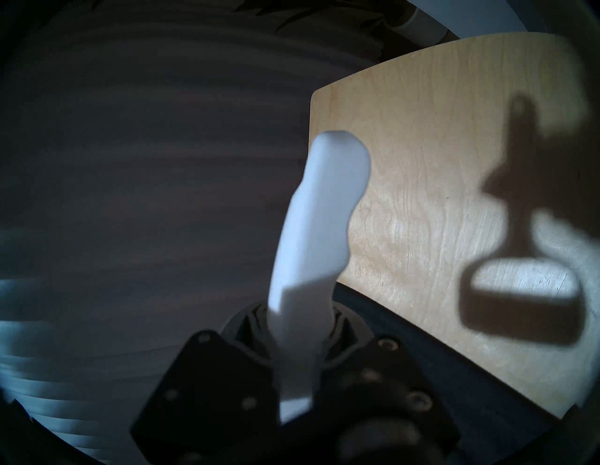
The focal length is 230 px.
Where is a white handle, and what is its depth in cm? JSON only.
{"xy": [313, 252], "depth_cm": 8.2}
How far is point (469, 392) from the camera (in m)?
0.19
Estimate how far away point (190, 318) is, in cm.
111.6
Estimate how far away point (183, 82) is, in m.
0.77
